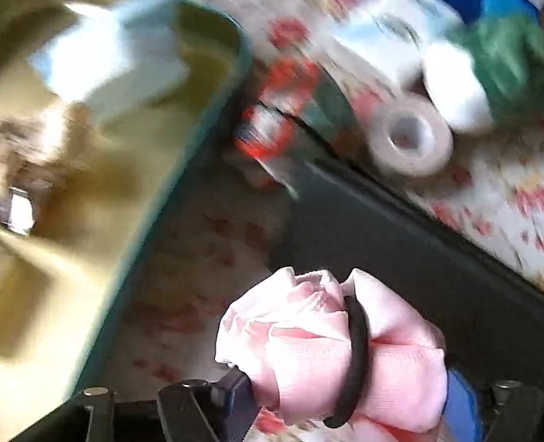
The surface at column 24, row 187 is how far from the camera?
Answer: 18.4cm from the camera.
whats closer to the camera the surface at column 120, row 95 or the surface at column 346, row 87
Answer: The surface at column 120, row 95, by the look of it.
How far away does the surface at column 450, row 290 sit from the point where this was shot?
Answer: About 17.3cm from the camera.
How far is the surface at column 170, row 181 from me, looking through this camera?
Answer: Close to 18.7cm.
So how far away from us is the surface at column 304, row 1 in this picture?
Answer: It's 27.5cm away.
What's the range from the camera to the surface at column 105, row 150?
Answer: 22.8cm.
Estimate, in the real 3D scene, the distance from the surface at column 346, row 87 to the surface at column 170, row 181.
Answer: About 13.1cm.
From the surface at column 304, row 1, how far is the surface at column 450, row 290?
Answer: ~21.1cm
